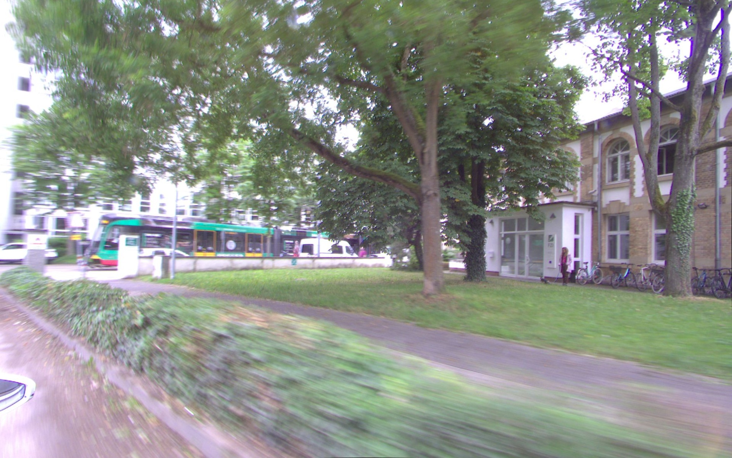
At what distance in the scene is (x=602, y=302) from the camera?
957cm

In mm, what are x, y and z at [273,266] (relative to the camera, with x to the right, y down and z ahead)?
(-5369, 1671, 21615)

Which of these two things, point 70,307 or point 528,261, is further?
point 528,261

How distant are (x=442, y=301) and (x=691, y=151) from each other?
8.04 metres

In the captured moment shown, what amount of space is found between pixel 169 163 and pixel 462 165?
11.4 metres

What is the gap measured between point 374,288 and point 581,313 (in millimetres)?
5531

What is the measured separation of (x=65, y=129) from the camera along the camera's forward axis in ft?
22.3

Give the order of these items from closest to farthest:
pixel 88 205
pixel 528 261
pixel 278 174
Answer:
pixel 278 174 < pixel 528 261 < pixel 88 205

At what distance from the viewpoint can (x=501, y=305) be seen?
878 cm

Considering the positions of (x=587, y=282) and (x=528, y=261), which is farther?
(x=528, y=261)

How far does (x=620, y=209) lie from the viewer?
57.3 ft

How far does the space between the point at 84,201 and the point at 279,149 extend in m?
33.2

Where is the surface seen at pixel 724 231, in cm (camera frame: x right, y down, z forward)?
(1326, -17, 1388)

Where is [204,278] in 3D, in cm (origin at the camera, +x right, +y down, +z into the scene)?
(-609, 152, 1405)

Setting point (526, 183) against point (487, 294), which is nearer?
point (487, 294)

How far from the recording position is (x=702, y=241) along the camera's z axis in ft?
47.4

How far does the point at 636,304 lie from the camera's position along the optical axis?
9100mm

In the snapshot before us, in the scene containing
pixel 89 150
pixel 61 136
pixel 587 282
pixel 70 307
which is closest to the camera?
pixel 70 307

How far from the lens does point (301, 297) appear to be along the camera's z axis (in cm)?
931

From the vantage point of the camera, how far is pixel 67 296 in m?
6.04

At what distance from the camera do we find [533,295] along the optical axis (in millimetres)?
10564

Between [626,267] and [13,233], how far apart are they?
52.5m

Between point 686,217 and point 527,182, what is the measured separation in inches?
187
